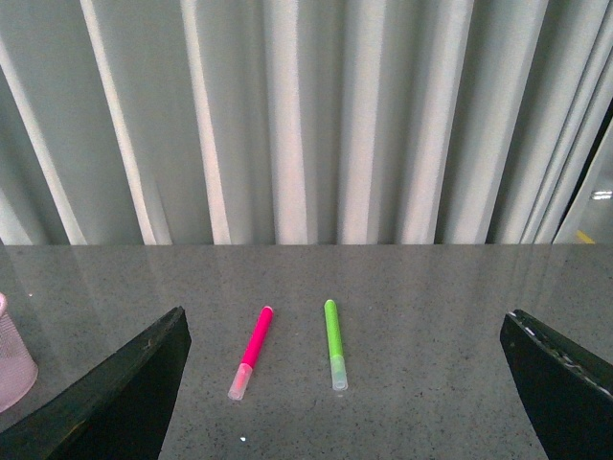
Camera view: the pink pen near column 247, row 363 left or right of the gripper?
From what I can see, left.
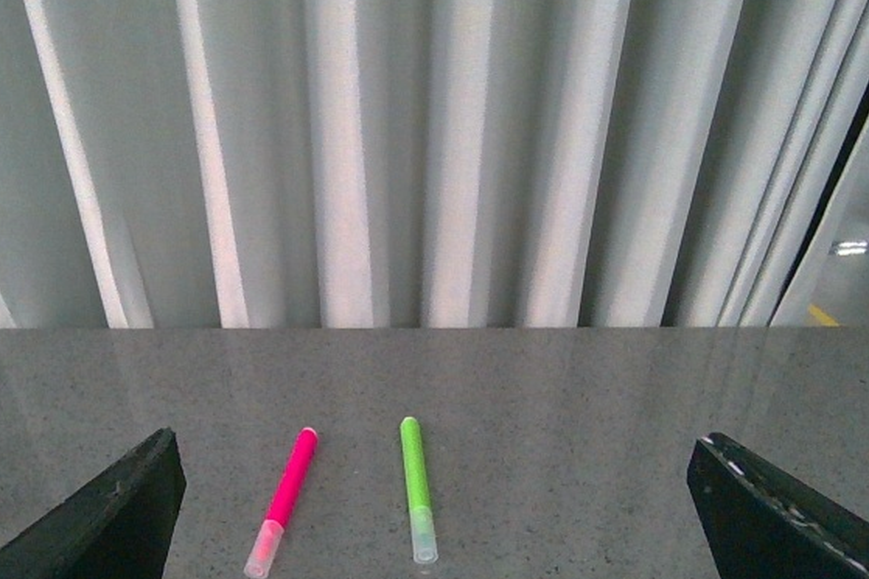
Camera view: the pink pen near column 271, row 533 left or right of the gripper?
From what I can see, left.
